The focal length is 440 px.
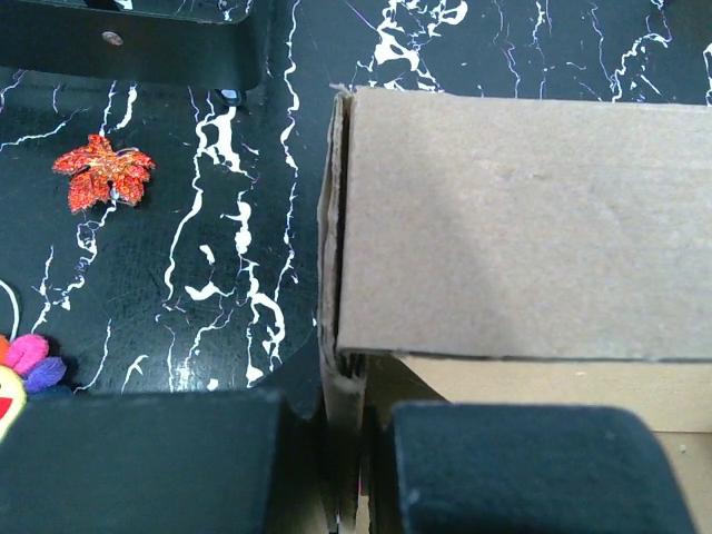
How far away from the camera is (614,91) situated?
27.8cm

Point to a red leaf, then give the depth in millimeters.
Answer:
(104, 169), 221 millimeters

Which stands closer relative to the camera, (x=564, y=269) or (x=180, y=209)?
(x=564, y=269)

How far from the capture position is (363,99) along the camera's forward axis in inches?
3.35

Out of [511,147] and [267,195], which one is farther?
[267,195]

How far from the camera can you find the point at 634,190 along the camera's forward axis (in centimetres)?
7.1

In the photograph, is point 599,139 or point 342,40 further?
point 342,40

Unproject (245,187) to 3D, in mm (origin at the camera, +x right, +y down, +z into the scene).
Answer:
(-61, -46, 237)

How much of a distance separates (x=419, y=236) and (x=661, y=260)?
3.6 centimetres

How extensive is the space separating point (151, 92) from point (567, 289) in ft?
0.823

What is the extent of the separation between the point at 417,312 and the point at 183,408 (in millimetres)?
35

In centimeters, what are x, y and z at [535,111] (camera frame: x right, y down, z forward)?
(3.4, -3.0, 8.2)

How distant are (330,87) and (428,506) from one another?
25.6 cm

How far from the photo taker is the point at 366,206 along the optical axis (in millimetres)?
68

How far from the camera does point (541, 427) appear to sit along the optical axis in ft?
0.105

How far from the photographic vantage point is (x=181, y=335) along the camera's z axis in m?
0.219

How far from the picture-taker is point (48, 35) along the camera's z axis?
0.186 meters

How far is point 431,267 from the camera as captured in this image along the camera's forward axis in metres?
0.063
